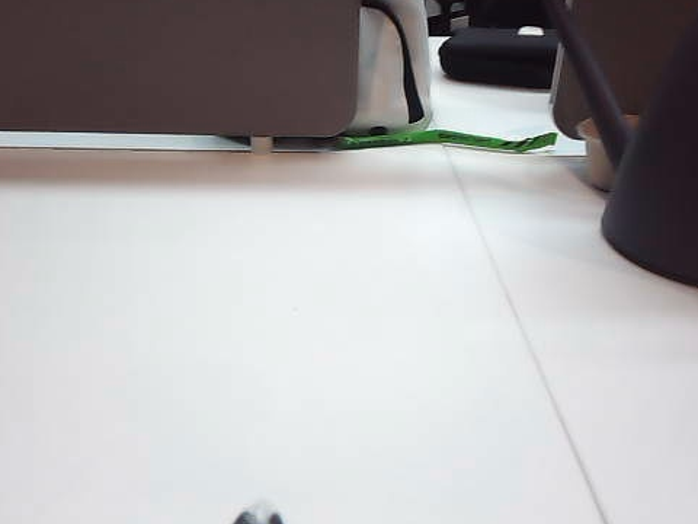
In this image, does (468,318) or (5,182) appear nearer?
(468,318)

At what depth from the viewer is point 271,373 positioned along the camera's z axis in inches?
14.90

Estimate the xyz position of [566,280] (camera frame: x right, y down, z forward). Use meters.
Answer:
(0.157, 0.013, 0.488)

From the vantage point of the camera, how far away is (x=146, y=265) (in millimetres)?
487

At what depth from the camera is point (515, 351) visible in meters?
0.407

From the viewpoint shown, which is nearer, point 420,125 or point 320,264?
point 320,264

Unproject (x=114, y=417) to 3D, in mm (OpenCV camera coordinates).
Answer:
(-123, 81, 343)

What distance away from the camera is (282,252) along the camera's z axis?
51.2 cm

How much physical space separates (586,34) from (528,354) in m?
0.393

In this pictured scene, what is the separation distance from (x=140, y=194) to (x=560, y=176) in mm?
413

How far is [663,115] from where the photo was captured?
488mm

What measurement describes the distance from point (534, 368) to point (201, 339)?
20.0 cm

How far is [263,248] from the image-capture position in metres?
0.519

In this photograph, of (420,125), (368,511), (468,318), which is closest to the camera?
(368,511)

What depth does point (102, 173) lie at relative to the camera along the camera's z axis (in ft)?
2.143

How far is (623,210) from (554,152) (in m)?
0.233

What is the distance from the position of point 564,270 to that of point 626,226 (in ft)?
0.217

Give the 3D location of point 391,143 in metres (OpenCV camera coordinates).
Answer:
(0.049, -0.135, 0.752)

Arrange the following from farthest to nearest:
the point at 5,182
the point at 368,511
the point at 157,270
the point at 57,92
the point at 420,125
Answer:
the point at 420,125
the point at 57,92
the point at 5,182
the point at 157,270
the point at 368,511

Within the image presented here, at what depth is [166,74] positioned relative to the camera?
2.198 ft

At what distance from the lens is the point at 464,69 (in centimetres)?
102.5

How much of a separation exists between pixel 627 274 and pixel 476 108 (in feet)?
1.496

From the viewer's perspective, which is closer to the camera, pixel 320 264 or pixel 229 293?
pixel 229 293
